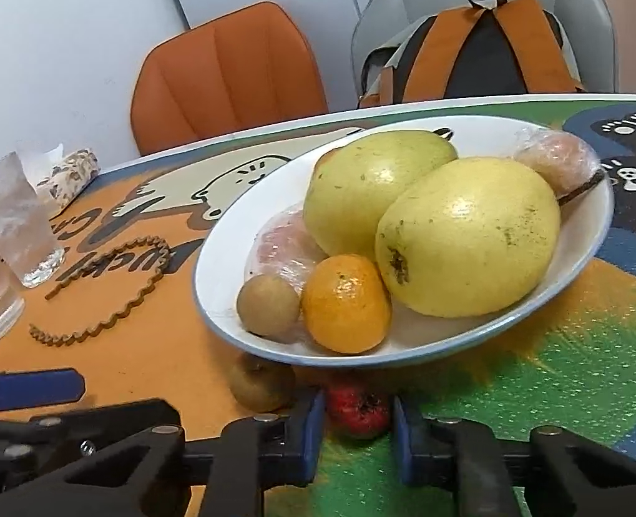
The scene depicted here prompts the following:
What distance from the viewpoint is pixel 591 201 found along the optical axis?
6.67 inches

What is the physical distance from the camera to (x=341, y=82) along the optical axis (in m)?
1.079

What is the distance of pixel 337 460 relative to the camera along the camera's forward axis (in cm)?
15.5

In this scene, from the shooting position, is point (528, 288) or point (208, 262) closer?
point (528, 288)

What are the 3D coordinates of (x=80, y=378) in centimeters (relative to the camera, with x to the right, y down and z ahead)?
(-12.6, 6.0, 21.6)

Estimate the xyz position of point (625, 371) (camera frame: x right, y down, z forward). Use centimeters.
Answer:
(11.4, 4.1, 14.3)

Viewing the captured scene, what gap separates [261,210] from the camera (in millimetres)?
278

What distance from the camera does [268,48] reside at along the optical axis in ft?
3.273

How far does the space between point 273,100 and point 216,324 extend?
0.953 m

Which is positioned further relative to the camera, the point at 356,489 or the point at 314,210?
the point at 314,210

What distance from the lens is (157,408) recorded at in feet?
0.492

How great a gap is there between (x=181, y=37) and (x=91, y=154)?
552 millimetres

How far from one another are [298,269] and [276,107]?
91.0 centimetres

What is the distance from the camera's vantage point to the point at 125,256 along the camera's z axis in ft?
1.251

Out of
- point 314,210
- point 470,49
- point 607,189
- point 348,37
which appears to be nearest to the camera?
point 607,189

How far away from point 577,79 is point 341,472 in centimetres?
63.2

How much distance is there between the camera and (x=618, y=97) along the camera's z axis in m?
0.337

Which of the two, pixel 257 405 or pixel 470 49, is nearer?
pixel 257 405

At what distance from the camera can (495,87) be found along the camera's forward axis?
58.3 cm

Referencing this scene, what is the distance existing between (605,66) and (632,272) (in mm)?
534

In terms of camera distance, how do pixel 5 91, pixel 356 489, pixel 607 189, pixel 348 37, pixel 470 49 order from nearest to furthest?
pixel 356 489, pixel 607 189, pixel 470 49, pixel 5 91, pixel 348 37

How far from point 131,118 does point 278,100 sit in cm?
36.7

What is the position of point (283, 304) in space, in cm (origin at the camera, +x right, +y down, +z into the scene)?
(-1.4, 1.8, 18.2)
